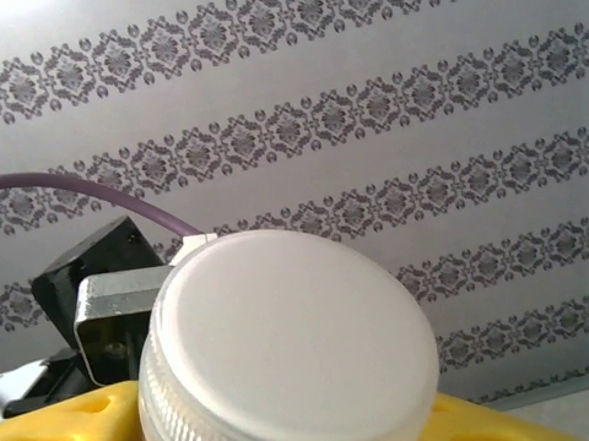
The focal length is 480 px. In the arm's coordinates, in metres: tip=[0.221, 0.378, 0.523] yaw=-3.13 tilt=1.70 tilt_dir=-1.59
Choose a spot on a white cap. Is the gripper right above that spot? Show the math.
White cap: pixel (291, 341)
Going straight down, the gripper lands at: (263, 405)
Error right in the picture ≈ 0.011 m
Error up in the picture ≈ -0.020 m, after correcting for the viewing angle (in raw pixels, the point is above the landing spot)
Picture right, in the arm's axes = (cos(yaw), sin(yaw)) = (cos(-3.13), sin(-3.13)) = (-1.000, -0.012)
Picture up, in the arm's axes = (-sin(yaw), cos(yaw)) = (0.012, -1.000)
Move = error right · picture right + error up · picture up = 0.011 · (-1.000, -0.012) + (-0.020) · (0.012, -1.000) = (-0.011, 0.020) m
Target = tip + move = (0.221, 0.378) + (-0.011, 0.020) = (0.210, 0.398) m
Length of the move = √((-0.011)² + 0.020²) = 0.023 m
Lined up (within 0.02 m)? 0.023 ≥ 0.02, so no
